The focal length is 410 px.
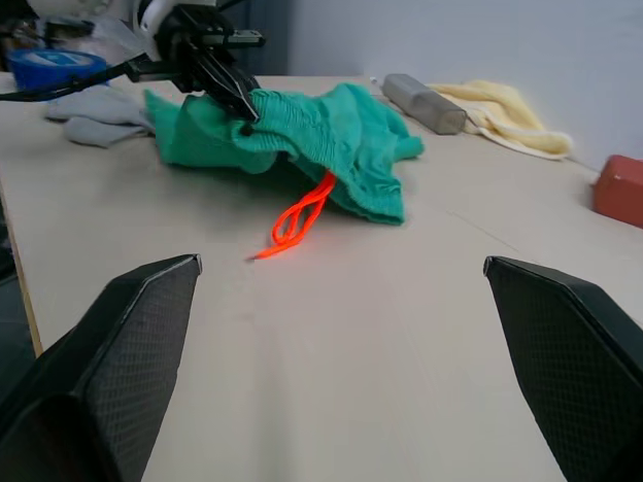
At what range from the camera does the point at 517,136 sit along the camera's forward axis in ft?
2.342

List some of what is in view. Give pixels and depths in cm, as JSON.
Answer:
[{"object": "small light grey knit socks", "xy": [99, 113], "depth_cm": 47.6}]

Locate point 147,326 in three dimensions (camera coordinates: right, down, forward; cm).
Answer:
(-3.0, 1.5, 7.1)

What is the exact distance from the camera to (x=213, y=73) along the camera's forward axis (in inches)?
12.01

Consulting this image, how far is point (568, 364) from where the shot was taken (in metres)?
0.068

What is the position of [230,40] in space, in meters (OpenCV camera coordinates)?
(-0.073, -0.160, 0.321)

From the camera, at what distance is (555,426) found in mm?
71

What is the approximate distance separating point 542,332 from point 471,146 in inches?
26.21

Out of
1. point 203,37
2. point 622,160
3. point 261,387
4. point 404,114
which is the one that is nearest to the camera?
point 261,387

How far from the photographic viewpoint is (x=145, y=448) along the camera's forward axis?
69 millimetres

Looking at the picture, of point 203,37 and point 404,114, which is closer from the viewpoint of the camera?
point 203,37

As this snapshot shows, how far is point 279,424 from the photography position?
0.203 meters

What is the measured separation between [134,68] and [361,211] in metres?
0.224

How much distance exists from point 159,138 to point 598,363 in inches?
17.32

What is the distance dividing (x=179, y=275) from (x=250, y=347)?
164 mm

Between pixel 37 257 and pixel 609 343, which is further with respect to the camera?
pixel 37 257

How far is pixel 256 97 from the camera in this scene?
31.4 centimetres

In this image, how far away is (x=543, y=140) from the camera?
2.305ft
